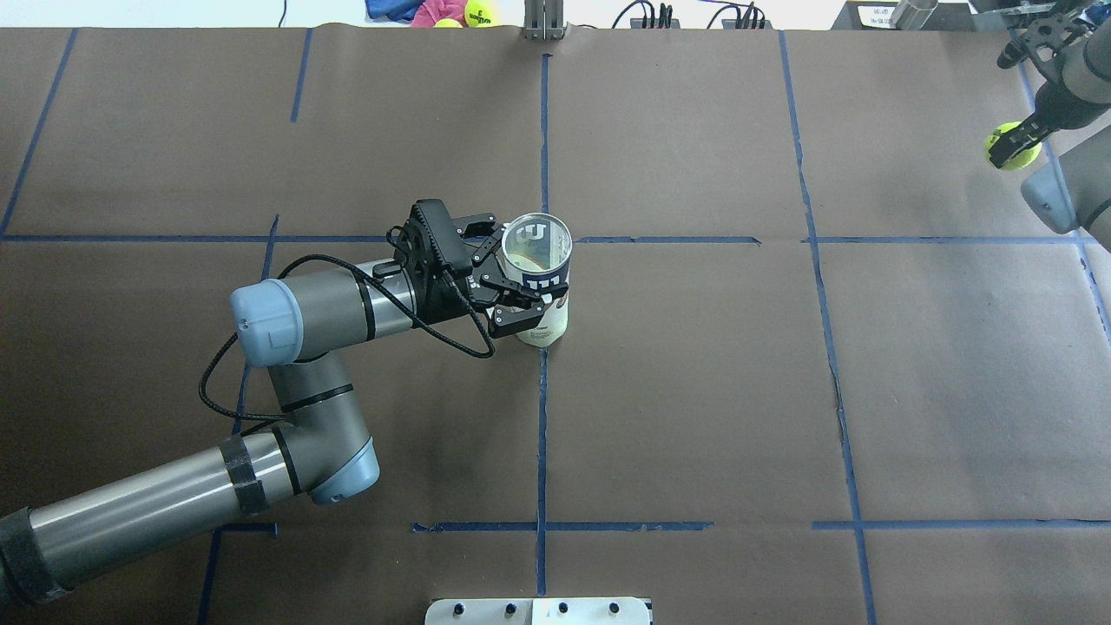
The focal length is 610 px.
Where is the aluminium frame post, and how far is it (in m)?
(543, 19), 0.990 m
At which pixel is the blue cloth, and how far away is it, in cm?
(402, 9), 117.5 cm
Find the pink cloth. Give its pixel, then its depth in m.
(430, 12), 1.160 m
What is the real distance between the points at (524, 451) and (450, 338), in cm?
18.9
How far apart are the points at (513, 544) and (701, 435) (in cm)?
27.8
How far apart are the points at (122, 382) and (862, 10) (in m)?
1.34
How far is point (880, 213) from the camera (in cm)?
92.2
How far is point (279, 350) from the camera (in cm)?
53.0
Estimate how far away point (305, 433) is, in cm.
61.6
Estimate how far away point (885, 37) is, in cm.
103.8
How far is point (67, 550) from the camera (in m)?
0.51
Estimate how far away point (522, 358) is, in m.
0.83
